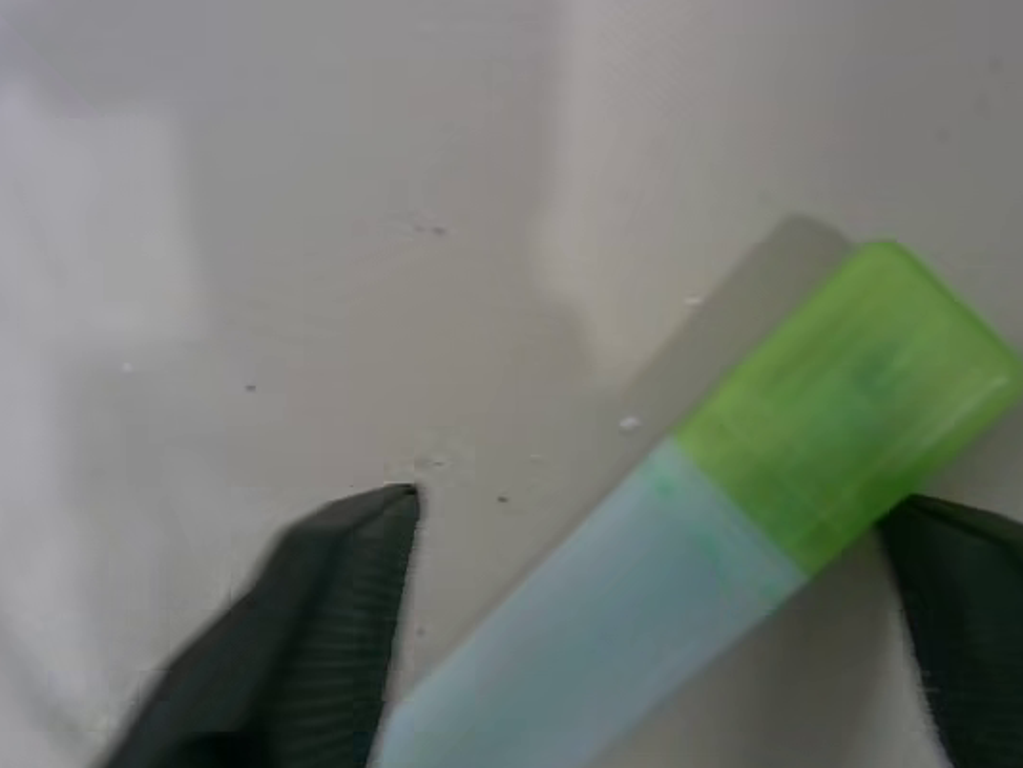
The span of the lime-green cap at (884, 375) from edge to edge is 3.3cm.
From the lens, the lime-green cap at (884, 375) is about 8.3cm away.
